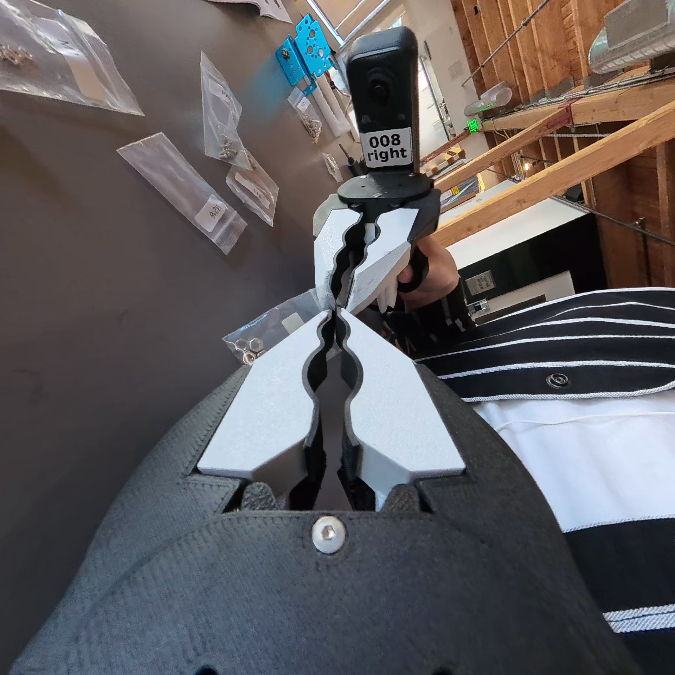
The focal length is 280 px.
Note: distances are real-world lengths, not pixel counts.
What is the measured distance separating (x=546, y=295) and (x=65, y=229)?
19.816 feet

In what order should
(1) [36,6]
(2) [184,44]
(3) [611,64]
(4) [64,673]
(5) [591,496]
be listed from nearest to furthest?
(4) [64,673]
(1) [36,6]
(5) [591,496]
(2) [184,44]
(3) [611,64]

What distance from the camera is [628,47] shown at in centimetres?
216.2

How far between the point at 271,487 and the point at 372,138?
0.811 feet

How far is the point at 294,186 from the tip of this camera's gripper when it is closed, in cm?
18.5

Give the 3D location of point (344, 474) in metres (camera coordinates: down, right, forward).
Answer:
(0.089, 0.005, 0.184)

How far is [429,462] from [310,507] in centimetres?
10.9

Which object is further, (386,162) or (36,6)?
(386,162)

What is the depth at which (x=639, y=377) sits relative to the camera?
0.180 m

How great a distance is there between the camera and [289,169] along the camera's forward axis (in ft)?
0.917

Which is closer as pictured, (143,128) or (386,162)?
(143,128)

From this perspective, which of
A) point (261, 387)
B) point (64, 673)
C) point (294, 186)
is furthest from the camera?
point (294, 186)

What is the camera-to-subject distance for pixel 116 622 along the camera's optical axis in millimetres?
41

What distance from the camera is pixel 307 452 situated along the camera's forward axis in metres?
0.072

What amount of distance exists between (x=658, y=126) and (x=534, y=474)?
9.821ft

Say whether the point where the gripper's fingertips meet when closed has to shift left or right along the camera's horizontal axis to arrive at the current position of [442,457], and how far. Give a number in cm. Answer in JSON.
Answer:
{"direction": "right", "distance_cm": 2.5}

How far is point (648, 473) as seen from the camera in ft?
0.487

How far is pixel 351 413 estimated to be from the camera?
3.05 inches

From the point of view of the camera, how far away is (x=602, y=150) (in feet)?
6.495

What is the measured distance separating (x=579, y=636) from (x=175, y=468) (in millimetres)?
78

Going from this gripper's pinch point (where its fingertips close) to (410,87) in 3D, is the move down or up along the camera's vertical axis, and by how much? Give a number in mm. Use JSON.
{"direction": "up", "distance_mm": 148}

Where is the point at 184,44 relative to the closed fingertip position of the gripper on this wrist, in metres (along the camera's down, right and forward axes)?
(-0.192, -0.107, 0.046)

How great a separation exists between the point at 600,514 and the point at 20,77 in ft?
1.019

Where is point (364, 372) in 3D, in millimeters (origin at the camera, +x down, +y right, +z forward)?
(11, 9, 93)

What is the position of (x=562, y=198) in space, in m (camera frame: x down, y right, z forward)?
(-2.415, 3.915, 4.932)

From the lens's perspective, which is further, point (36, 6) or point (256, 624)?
point (36, 6)

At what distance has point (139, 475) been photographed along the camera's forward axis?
0.209 ft
